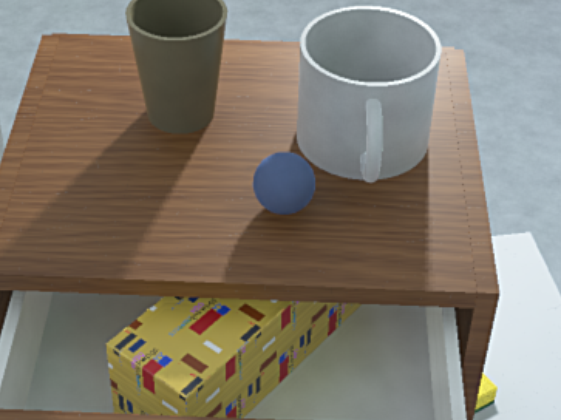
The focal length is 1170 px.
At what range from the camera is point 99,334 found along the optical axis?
0.793 metres

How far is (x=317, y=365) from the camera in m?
0.777

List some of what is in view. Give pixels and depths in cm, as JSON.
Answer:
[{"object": "cup", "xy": [181, 60], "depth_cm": 76.0}, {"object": "ball", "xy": [283, 182], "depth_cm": 72.3}, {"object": "mug", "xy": [367, 107], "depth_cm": 72.8}]

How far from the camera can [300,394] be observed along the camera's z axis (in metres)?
0.759

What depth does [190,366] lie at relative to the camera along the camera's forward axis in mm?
683

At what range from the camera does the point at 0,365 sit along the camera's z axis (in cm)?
69.1

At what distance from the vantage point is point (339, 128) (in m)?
0.755

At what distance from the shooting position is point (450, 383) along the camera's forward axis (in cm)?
68.8
